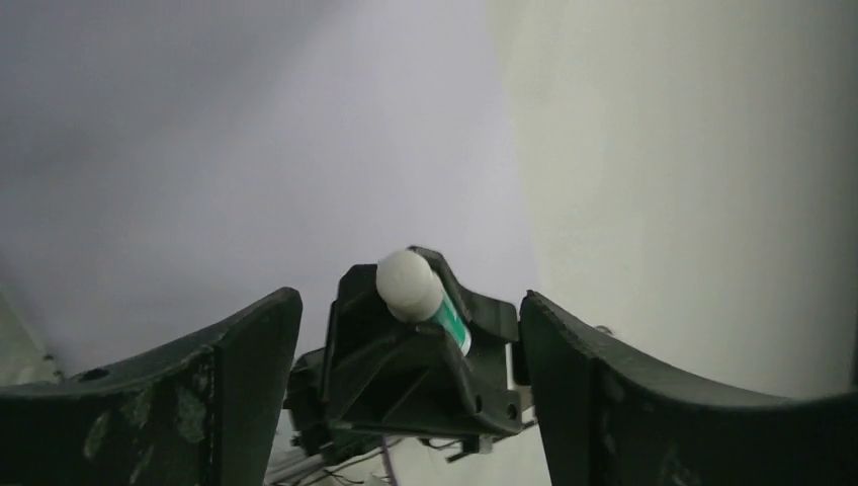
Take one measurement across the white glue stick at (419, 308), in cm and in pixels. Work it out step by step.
Physical size ≈ 1.8 cm
Edges: (402, 320), (446, 292)
Size in the image = √((446 − 402)² + (320 − 292)²) = 52 px
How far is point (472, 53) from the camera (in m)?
0.817
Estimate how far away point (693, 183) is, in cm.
110.8
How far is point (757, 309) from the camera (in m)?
1.282
